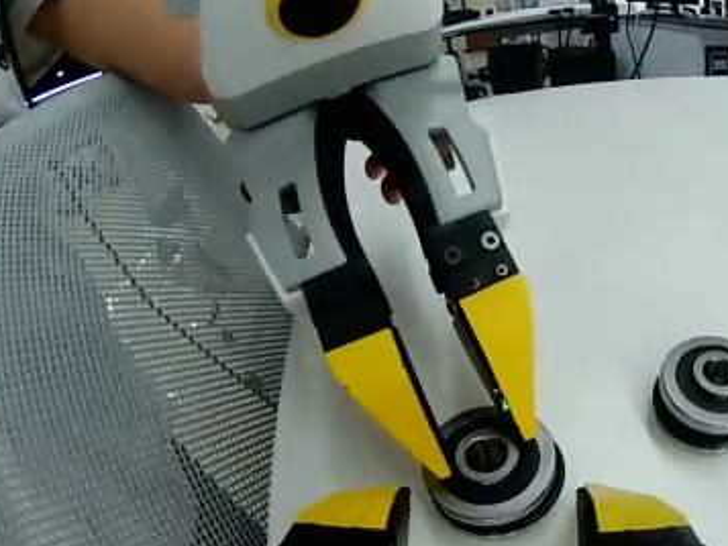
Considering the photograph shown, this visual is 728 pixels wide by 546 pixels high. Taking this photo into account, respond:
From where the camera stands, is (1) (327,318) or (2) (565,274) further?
(2) (565,274)

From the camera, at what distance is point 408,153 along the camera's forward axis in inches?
5.27

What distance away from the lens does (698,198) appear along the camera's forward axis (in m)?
0.22

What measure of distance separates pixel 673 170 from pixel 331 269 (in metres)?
0.28

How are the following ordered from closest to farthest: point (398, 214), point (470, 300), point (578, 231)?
point (470, 300) < point (578, 231) < point (398, 214)

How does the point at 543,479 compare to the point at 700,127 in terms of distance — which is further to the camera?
the point at 700,127

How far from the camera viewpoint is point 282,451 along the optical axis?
169 millimetres

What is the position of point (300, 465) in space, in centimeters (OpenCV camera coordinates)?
(-2.9, 7.5, 16.0)

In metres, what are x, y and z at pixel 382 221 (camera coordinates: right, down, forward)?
(0.013, -0.038, 0.313)

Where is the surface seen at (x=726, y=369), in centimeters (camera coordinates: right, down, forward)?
(11.7, 3.2, 10.2)

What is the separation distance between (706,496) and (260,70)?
0.19 meters

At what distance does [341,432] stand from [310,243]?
0.263 feet

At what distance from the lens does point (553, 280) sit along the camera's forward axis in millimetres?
200

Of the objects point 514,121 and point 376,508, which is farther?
point 514,121

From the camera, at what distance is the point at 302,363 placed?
210 mm

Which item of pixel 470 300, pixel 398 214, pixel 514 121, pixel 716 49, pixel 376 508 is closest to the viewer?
pixel 376 508

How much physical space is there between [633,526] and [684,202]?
0.787ft

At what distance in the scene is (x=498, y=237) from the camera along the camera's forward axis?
0.12 m

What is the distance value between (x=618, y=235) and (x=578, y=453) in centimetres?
14.3

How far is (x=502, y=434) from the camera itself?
4.74 inches

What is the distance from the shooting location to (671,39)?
4.882 ft

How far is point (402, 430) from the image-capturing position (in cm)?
11.5

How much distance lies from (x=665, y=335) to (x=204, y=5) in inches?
8.03
